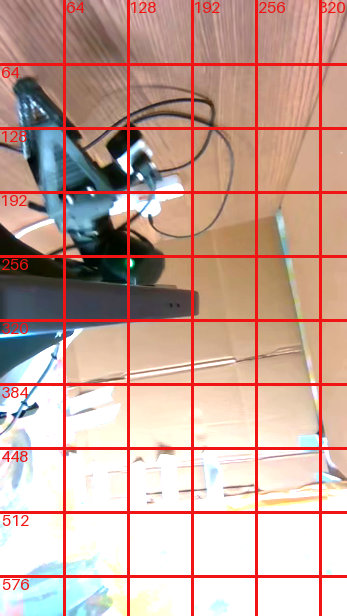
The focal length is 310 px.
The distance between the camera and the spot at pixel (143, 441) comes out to 104.2 centimetres.
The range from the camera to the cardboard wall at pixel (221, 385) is 100.4 centimetres.
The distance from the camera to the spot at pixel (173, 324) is 105.6 centimetres.
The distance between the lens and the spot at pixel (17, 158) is 52.6 centimetres.
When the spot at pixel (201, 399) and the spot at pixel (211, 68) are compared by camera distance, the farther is the spot at pixel (201, 399).
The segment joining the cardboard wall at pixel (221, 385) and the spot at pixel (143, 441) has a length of 32.4 centimetres.
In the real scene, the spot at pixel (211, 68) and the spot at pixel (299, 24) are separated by 11.1 centimetres, point to point.
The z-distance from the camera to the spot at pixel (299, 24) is 37.8 centimetres.
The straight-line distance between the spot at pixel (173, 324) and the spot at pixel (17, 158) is 66.9 centimetres.
